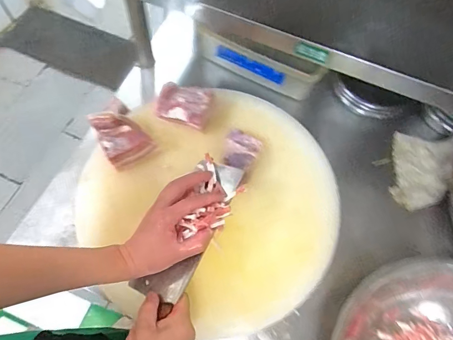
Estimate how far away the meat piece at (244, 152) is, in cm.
64.7
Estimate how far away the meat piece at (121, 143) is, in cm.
64.3
